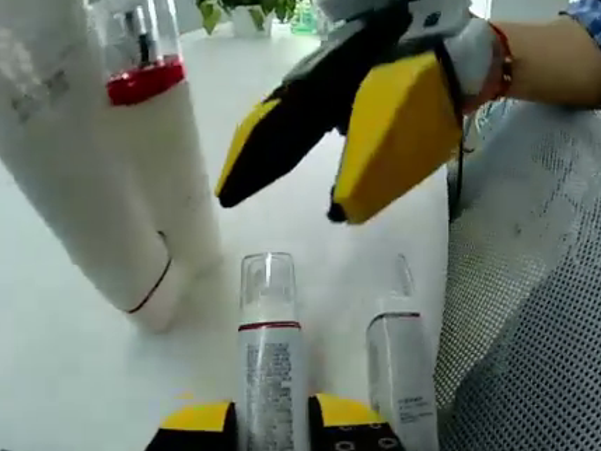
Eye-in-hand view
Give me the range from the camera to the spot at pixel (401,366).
It's 12.2 centimetres away.

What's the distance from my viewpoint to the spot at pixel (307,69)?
It's about 11.9 centimetres away.

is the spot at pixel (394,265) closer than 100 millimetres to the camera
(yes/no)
No.

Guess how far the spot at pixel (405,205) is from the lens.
The camera is 24.8 centimetres from the spot at pixel (405,205).

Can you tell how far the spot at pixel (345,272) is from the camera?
I'd say 19.4 centimetres.

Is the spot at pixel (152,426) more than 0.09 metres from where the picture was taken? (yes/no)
Yes.

